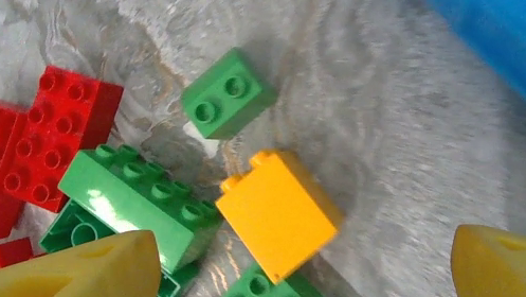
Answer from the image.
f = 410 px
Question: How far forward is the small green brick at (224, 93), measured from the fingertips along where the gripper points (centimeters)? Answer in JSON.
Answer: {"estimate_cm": 8.0}

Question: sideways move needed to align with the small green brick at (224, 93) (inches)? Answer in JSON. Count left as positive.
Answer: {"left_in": 1.2}

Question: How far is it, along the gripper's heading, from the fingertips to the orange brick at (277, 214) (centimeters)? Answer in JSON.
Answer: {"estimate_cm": 5.2}

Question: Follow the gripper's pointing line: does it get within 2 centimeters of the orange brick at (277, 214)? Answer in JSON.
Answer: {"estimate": false}

